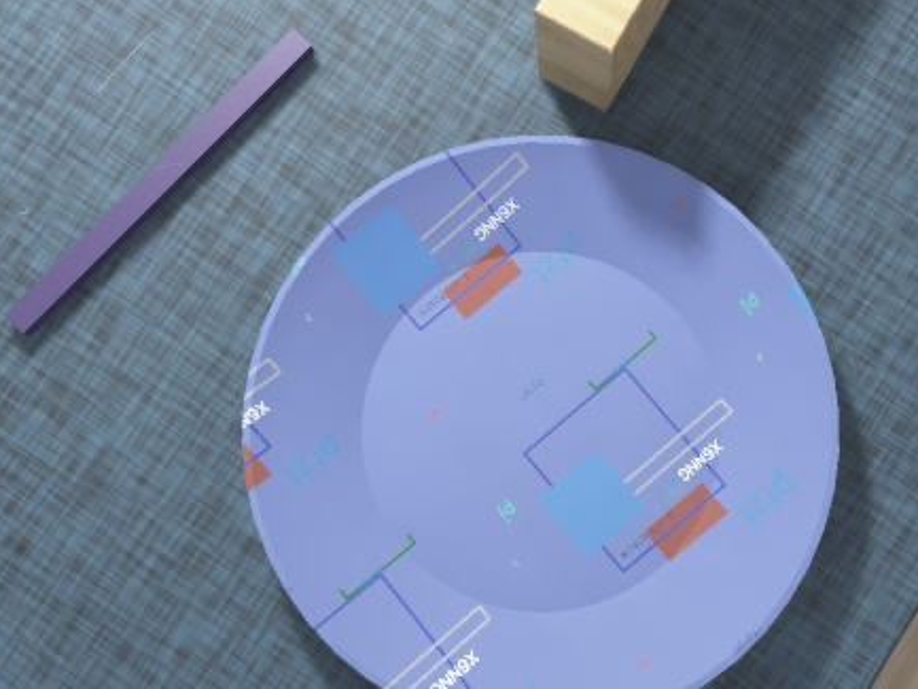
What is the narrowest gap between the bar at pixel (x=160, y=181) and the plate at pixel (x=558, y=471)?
2in
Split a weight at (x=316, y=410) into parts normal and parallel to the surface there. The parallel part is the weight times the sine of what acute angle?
29°
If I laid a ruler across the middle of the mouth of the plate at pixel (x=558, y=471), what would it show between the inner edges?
8in
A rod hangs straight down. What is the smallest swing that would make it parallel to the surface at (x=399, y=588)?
62°
